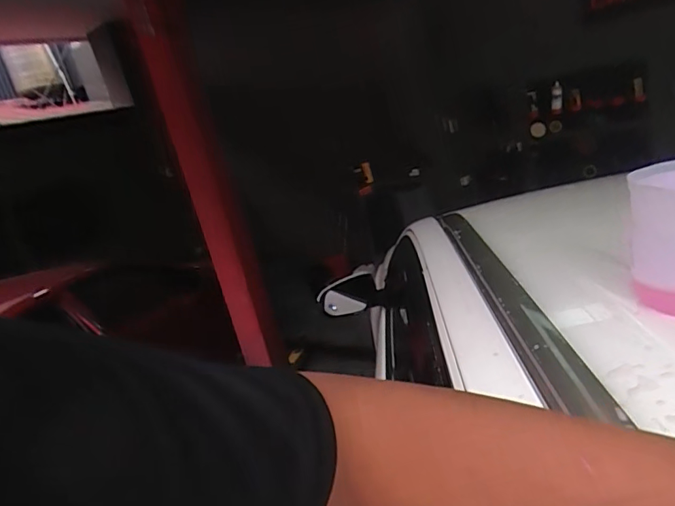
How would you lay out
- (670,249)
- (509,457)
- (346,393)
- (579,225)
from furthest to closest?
(579,225), (670,249), (346,393), (509,457)

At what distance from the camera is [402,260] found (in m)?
1.762

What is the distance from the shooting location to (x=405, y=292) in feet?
5.923

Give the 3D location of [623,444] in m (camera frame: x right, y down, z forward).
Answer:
(0.177, 0.119, 0.299)

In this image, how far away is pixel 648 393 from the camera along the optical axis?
1.562 feet

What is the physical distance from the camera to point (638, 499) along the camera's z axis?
275 mm

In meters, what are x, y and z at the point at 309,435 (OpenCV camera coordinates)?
(-0.015, 0.101, 0.278)

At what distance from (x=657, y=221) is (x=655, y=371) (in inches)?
7.32

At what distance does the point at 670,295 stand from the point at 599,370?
142 millimetres

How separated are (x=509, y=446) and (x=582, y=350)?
0.313 metres

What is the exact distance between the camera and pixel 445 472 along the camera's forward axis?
29.5 centimetres

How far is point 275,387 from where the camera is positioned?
295 mm

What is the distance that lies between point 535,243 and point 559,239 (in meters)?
0.043

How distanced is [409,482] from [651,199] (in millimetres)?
470

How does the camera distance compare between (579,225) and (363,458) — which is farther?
(579,225)

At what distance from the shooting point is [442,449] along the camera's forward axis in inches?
11.65

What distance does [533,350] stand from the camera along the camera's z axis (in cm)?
56.4

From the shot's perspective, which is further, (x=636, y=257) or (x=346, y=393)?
(x=636, y=257)

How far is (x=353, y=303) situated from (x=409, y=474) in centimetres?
166.8

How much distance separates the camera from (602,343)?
1.844ft

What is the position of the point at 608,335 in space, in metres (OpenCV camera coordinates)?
(0.322, 0.097, 0.574)

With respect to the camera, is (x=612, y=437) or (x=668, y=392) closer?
(x=612, y=437)

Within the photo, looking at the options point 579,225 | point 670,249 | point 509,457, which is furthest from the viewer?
point 579,225
